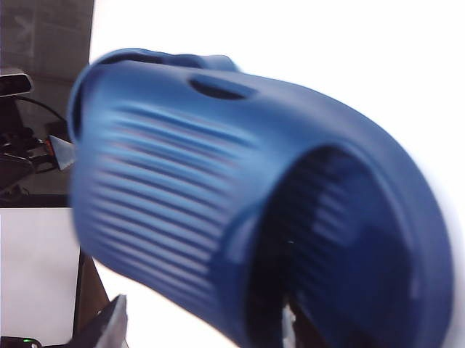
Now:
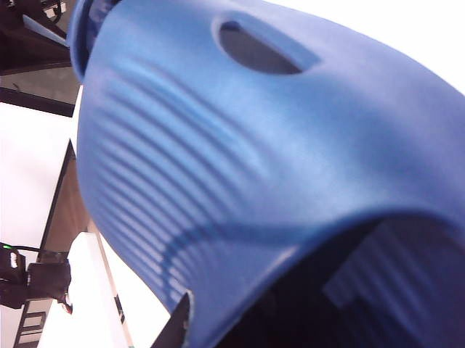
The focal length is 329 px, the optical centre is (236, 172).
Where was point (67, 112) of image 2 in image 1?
hidden
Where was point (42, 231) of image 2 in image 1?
[71, 325]
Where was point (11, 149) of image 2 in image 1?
[29, 250]
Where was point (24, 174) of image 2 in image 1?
[45, 272]
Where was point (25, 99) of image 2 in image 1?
[35, 200]
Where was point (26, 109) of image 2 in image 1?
[37, 209]
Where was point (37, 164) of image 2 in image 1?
[55, 259]
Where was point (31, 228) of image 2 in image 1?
[60, 325]
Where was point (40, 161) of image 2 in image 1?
[58, 255]
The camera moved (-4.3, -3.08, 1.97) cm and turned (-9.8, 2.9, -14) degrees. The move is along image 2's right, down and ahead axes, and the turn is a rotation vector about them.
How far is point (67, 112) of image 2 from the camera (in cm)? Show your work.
In image 1: hidden, so can't triangulate
Depth ≈ 102.1 cm
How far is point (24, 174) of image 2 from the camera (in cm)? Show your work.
In image 1: (45, 272)
Lens distortion: small
Without the rotation = (45, 272) rotated by (9.8, -2.9, 14) degrees = (15, 165)
Shift in x = 15 − 24 = -9 px, too small to triangulate
Depth ≈ 106.4 cm
